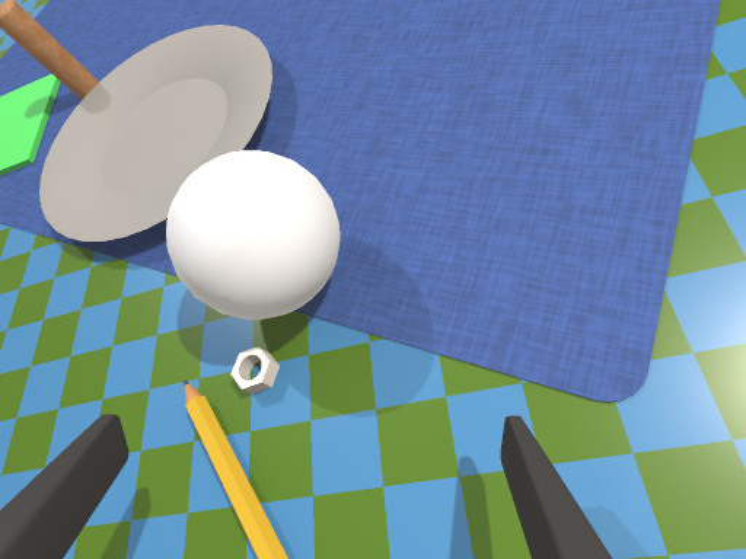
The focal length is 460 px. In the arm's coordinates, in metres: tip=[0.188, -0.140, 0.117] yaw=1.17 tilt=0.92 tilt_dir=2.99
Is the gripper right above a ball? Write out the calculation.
Ball: at (252, 235)
Spot straight below the gripper: (362, 451)
Error right in the image: about -0.019 m
Error up in the image: about 0.062 m
Image right, in the arm's axes = (cos(yaw), sin(yaw)) = (cos(1.17), sin(1.17)) = (0.390, 0.921)
Image up, in the arm's axes = (-sin(yaw), cos(yaw)) = (-0.921, 0.390)
Move = error right * image right + error up * image up = -0.019 * (0.390, 0.921) + 0.062 * (-0.921, 0.390) = (-0.065, 0.007) m
Goal = tip + move = (0.188, -0.140) + (-0.065, 0.007) = (0.123, -0.133) m
Length of the move = sqrt((-0.065)^2 + 0.007^2) = 0.065 m
Lined up (within 0.02 m)? 0.065 >= 0.02, so no
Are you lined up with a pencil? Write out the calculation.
Pencil: at (232, 478)
Spot straight below the gripper: (362, 451)
Error right in the image: about -0.048 m
Error up in the image: about -0.010 m
Image right, in the arm's axes = (cos(yaw), sin(yaw)) = (cos(1.17), sin(1.17)) = (0.390, 0.921)
Image up, in the arm's axes = (-sin(yaw), cos(yaw)) = (-0.921, 0.390)
Move = error right * image right + error up * image up = -0.048 * (0.390, 0.921) + (-0.010) * (-0.921, 0.390) = (-0.010, -0.048) m
Goal = tip + move = (0.188, -0.140) + (-0.010, -0.048) = (0.178, -0.188) m
Length of the move = sqrt((-0.010)^2 + (-0.048)^2) = 0.049 m
Lined up (within 0.02 m)? 0.049 >= 0.02, so no
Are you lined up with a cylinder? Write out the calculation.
Cylinder: at (45, 48)
Spot straight below the gripper: (362, 451)
Error right in the image: about -0.219 m
Error up in the image: about 0.260 m
Image right, in the arm's axes = (cos(yaw), sin(yaw)) = (cos(1.17), sin(1.17)) = (0.390, 0.921)
Image up, in the arm's axes = (-sin(yaw), cos(yaw)) = (-0.921, 0.390)
Move = error right * image right + error up * image up = -0.219 * (0.390, 0.921) + 0.260 * (-0.921, 0.390) = (-0.325, -0.100) m
Goal = tip + move = (0.188, -0.140) + (-0.325, -0.100) = (-0.137, -0.240) m
Length of the move = sqrt((-0.325)^2 + (-0.100)^2) = 0.340 m
Lined up (within 0.02 m)? 0.340 >= 0.02, so no
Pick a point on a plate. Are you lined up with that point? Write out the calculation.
Plate: at (153, 131)
Spot straight below the gripper: (362, 451)
Error right in the image: about -0.144 m
Error up in the image: about 0.196 m
Image right, in the arm's axes = (cos(yaw), sin(yaw)) = (cos(1.17), sin(1.17)) = (0.390, 0.921)
Image up, in the arm's axes = (-sin(yaw), cos(yaw)) = (-0.921, 0.390)
Move = error right * image right + error up * image up = -0.144 * (0.390, 0.921) + 0.196 * (-0.921, 0.390) = (-0.237, -0.056) m
Goal = tip + move = (0.188, -0.140) + (-0.237, -0.056) = (-0.049, -0.196) m
Length of the move = sqrt((-0.237)^2 + (-0.056)^2) = 0.244 m
Lined up (within 0.02 m)? 0.244 >= 0.02, so no
